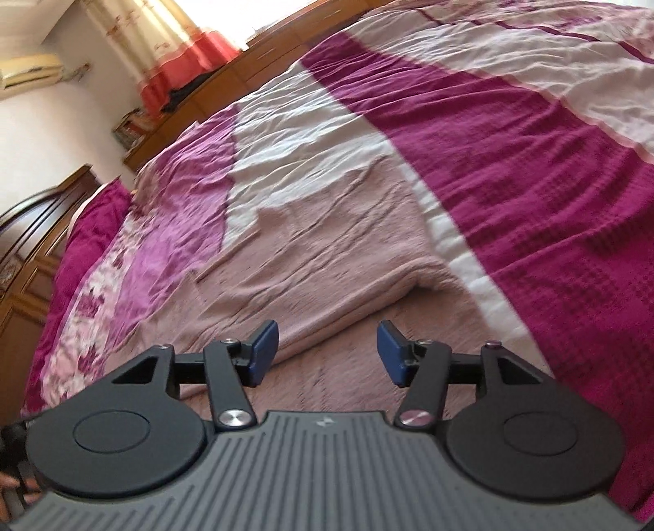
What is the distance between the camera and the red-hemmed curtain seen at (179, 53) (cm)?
186.5
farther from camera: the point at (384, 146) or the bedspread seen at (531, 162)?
point at (384, 146)
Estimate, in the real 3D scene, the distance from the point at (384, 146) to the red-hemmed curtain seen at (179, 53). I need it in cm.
247.9
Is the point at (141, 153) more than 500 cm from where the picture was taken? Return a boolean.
False
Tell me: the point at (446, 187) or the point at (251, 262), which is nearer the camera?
point at (446, 187)
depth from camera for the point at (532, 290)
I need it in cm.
15.5
